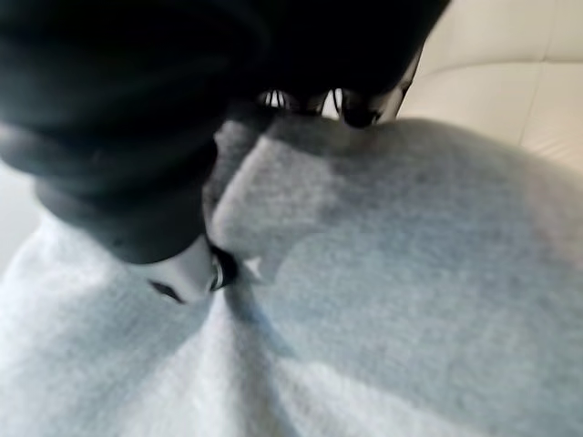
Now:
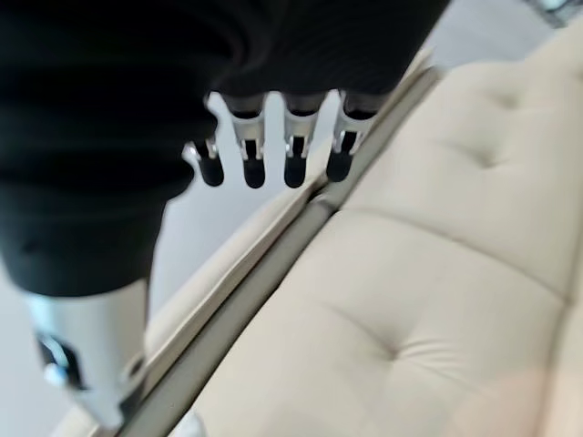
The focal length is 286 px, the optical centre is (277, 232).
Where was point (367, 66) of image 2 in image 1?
on the gripper
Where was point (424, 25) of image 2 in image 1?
on the gripper
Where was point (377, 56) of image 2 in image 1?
on the gripper
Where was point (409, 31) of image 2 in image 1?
on the gripper
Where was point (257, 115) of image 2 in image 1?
on the gripper
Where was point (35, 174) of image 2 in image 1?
on the gripper
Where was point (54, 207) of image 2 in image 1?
on the gripper
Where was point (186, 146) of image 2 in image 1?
on the gripper
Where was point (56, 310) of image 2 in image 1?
on the gripper
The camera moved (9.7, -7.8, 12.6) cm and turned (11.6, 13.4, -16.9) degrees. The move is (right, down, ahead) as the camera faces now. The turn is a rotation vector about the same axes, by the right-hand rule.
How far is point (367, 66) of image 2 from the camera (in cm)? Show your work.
Same point in image 1: it moves with the camera, so can't triangulate
Estimated depth ≈ 7.5 cm
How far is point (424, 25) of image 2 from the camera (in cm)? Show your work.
Same point in image 1: it moves with the camera, so can't triangulate
Estimated depth ≈ 6.7 cm
